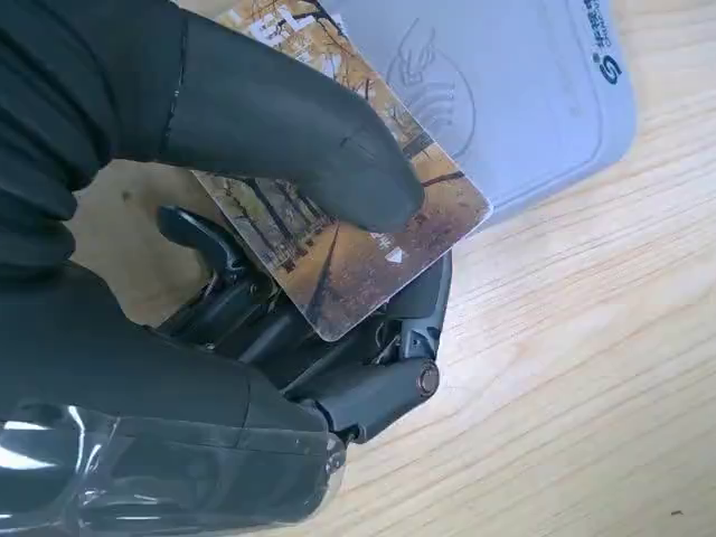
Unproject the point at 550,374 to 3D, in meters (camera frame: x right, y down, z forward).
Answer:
(0.080, 0.044, 0.193)

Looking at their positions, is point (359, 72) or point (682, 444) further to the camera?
point (682, 444)

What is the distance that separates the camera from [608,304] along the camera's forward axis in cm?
19.3

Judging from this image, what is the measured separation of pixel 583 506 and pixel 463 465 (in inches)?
2.62

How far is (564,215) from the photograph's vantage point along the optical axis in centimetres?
18.3

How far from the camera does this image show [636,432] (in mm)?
207

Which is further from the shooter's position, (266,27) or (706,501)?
(706,501)

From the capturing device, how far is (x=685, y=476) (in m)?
0.217

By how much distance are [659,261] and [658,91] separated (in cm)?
7.0

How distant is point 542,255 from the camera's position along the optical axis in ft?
0.603

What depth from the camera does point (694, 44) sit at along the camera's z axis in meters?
0.182

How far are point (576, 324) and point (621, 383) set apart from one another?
38 mm

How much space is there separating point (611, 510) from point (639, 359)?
73 millimetres

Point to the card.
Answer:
(376, 251)

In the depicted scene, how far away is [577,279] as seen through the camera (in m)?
0.188

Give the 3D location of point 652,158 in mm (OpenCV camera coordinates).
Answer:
(120, -45, 186)

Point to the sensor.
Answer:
[510, 101]

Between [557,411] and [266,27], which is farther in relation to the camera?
[557,411]

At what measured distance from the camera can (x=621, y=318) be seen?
0.640ft
